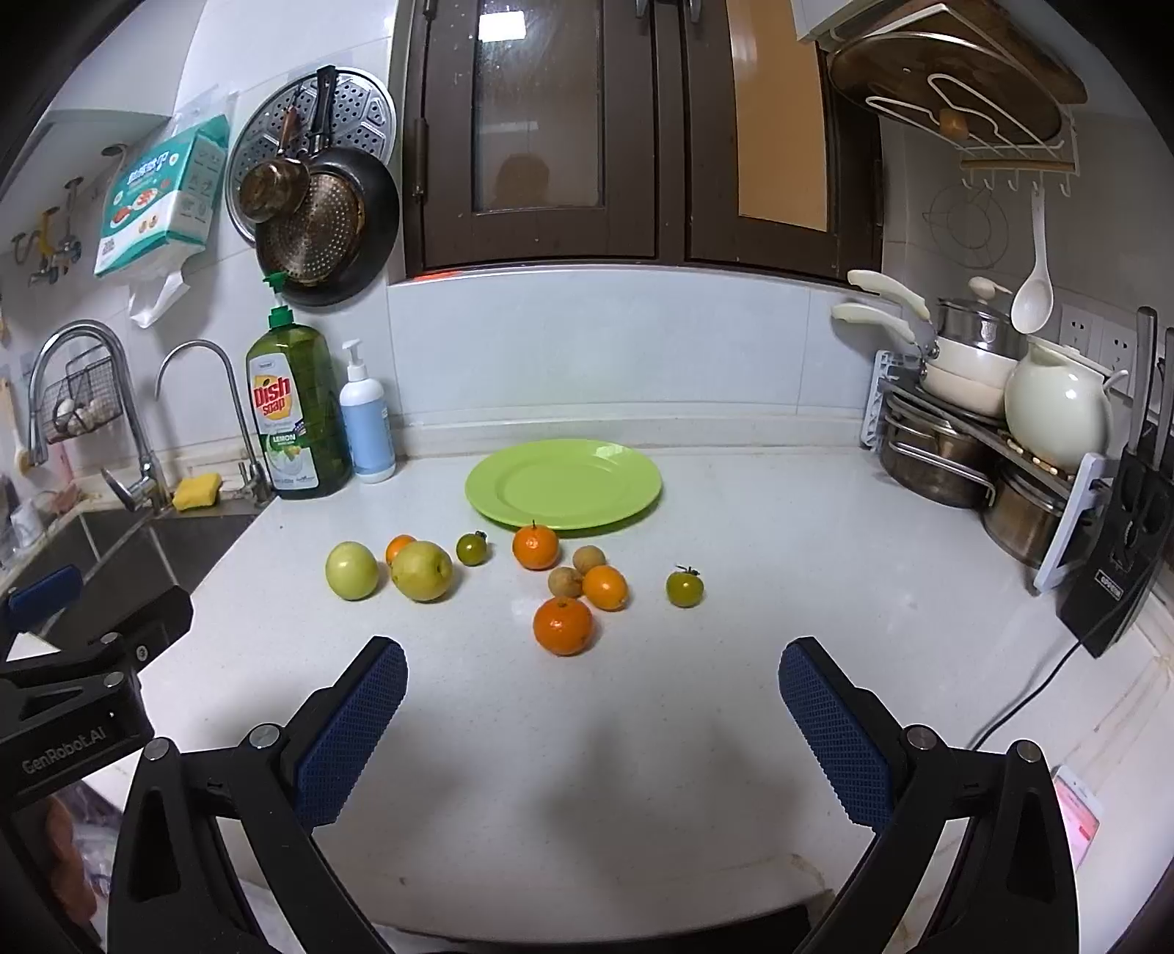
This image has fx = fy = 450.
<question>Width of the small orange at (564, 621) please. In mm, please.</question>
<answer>Best guess: 40 millimetres.</answer>
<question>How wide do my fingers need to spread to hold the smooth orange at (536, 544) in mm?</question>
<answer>Something like 40 millimetres.</answer>
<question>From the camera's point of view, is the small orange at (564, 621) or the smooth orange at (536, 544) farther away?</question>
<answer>The smooth orange.</answer>
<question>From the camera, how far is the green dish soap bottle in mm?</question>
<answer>Looks like 433 millimetres.</answer>
